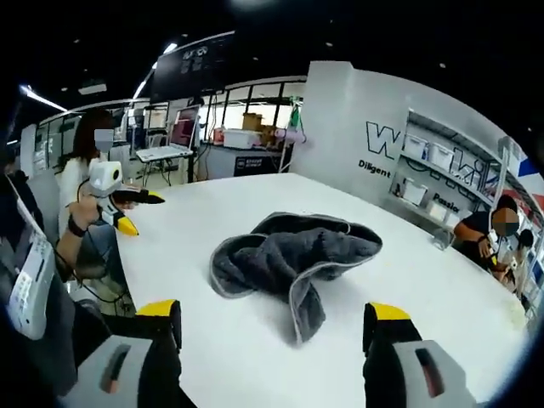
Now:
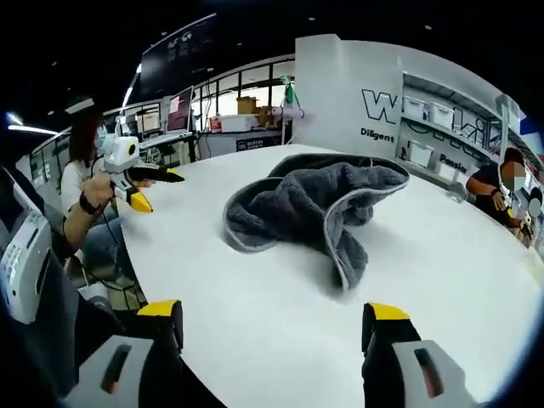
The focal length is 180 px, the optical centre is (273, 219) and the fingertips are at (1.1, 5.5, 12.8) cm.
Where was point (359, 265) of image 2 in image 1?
[315, 323]
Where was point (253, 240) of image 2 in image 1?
[233, 287]
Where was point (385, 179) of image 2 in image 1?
[356, 250]
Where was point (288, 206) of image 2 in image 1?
[265, 265]
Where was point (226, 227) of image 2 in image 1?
[211, 273]
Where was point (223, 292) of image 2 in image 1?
[204, 329]
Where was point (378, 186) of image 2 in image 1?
[347, 258]
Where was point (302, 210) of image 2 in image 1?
[276, 271]
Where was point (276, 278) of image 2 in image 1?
[247, 324]
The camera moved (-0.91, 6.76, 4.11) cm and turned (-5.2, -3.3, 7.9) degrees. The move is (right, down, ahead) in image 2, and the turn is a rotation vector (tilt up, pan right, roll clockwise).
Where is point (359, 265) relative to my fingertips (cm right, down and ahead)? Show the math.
Same point in image 1: (315, 323)
Lens distortion: too large to triangulate
Estimated depth: about 19.7 cm
Right of the camera: about 10.5 cm
Down from the camera: about 5.7 cm
Offset = (right, down, depth) - fingertips = (10.5, 5.7, 19.7) - (1.1, 5.5, 12.8) = (9.4, 0.2, 6.9) cm
Is that point where the fingertips would close? no
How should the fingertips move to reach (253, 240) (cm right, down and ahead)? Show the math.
Same point in image 1: (233, 287)
Lens distortion: too large to triangulate
Estimated depth: about 26.2 cm
Right of the camera = (x - centre x) * depth / focal length = (253 - 273) * 26.2 / 180 = -2.9 cm
Down from the camera = (y - centre y) * depth / focal length = (240 - 219) * 26.2 / 180 = 3.1 cm
Offset = (right, down, depth) - fingertips = (-2.9, 3.1, 26.2) - (1.1, 5.5, 12.8) = (-4.0, -2.4, 13.4) cm
Is that point where the fingertips would close? no
